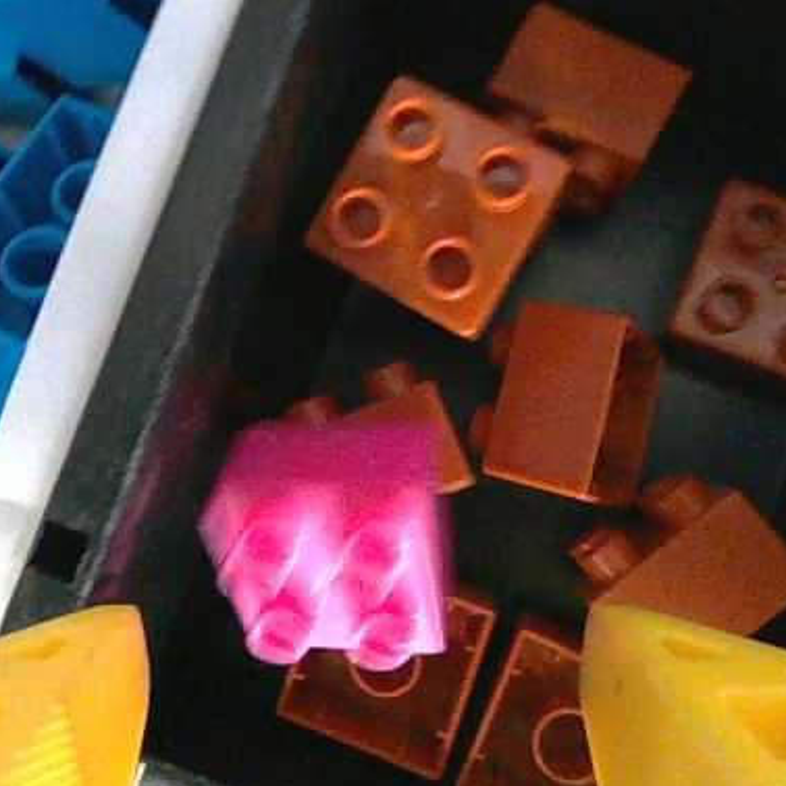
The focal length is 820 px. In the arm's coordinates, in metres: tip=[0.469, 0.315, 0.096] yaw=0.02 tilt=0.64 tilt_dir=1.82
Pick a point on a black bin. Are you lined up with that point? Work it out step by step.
Black bin: pixel (308, 123)
Where the gripper would land if it went straight down: (392, 614)
Gap right in the picture ≈ -0.011 m
Gap up in the picture ≈ 0.071 m
Picture right, in the arm's axes = (cos(yaw), sin(yaw)) = (cos(0.02), sin(0.02)) = (1.000, 0.020)
Picture up, in the arm's axes = (-sin(yaw), cos(yaw)) = (-0.020, 1.000)
Move = gap right × picture right + gap up × picture up = -0.011 × (1.000, 0.020) + 0.071 × (-0.020, 1.000) = (-0.012, 0.071) m
Target = tip + move = (0.469, 0.315) + (-0.012, 0.071) = (0.457, 0.386) m
Length of the move = √((-0.012)² + 0.071²) = 0.072 m
Lined up (within 0.02 m)? 0.072 ≥ 0.02, so no
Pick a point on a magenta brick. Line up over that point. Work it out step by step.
Magenta brick: pixel (329, 539)
Where the gripper would land if it went straight down: (392, 614)
Gap right in the picture ≈ -0.009 m
Gap up in the picture ≈ 0.011 m
Picture right, in the arm's axes = (cos(yaw), sin(yaw)) = (cos(0.02), sin(0.02)) = (1.000, 0.020)
Picture up, in the arm's axes = (-sin(yaw), cos(yaw)) = (-0.020, 1.000)
Move = gap right × picture right + gap up × picture up = -0.009 × (1.000, 0.020) + 0.011 × (-0.020, 1.000) = (-0.009, 0.011) m
Target = tip + move = (0.469, 0.315) + (-0.009, 0.011) = (0.460, 0.326) m
Length of the move = √((-0.009)² + 0.011²) = 0.014 m
Lined up already (within 0.02 m)? 0.014 < 0.02, so yes
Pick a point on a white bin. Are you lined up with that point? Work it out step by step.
White bin: pixel (107, 252)
Where the gripper would land if it went straight down: (392, 614)
Gap right in the picture ≈ -0.035 m
Gap up in the picture ≈ 0.050 m
Picture right, in the arm's axes = (cos(yaw), sin(yaw)) = (cos(0.02), sin(0.02)) = (1.000, 0.020)
Picture up, in the arm's axes = (-sin(yaw), cos(yaw)) = (-0.020, 1.000)
Move = gap right × picture right + gap up × picture up = -0.035 × (1.000, 0.020) + 0.050 × (-0.020, 1.000) = (-0.036, 0.049) m
Target = tip + move = (0.469, 0.315) + (-0.036, 0.049) = (0.433, 0.364) m
Length of the move = √((-0.036)² + 0.049²) = 0.061 m
Lined up (within 0.02 m)? 0.061 ≥ 0.02, so no
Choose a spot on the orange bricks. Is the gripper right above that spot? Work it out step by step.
Orange bricks: pixel (437, 206)
Where the gripper would land if it went straight down: (392, 614)
Gap right in the picture ≈ 0.007 m
Gap up in the picture ≈ 0.062 m
Picture right, in the arm's axes = (cos(yaw), sin(yaw)) = (cos(0.02), sin(0.02)) = (1.000, 0.020)
Picture up, in the arm's axes = (-sin(yaw), cos(yaw)) = (-0.020, 1.000)
Move = gap right × picture right + gap up × picture up = 0.007 × (1.000, 0.020) + 0.062 × (-0.020, 1.000) = (0.006, 0.062) m
Target = tip + move = (0.469, 0.315) + (0.006, 0.062) = (0.475, 0.377) m
Length of the move = √(0.006² + 0.062²) = 0.062 m
Lined up (within 0.02 m)? 0.062 ≥ 0.02, so no
